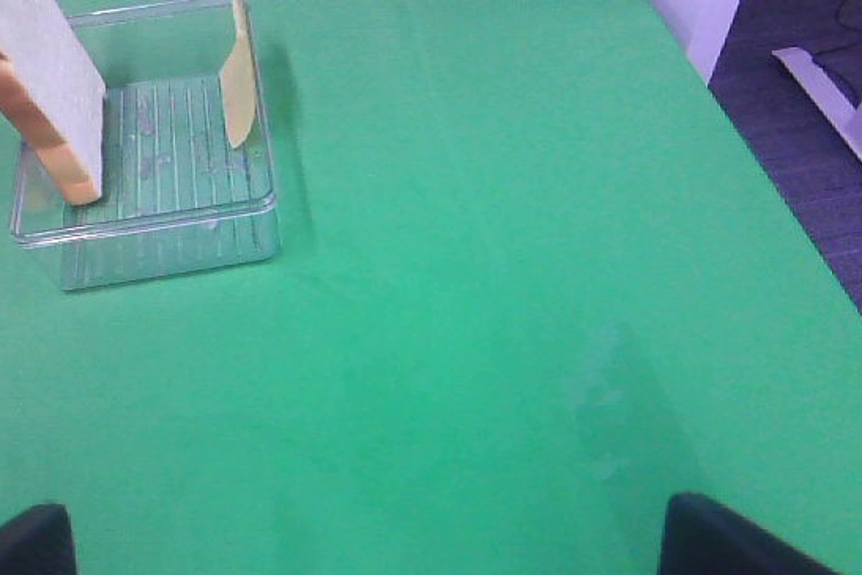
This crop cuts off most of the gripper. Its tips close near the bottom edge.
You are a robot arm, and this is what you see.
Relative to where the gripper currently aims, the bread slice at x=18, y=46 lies 16.3 cm left and 7.3 cm up.
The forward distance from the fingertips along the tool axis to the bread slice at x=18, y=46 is 32.1 cm.
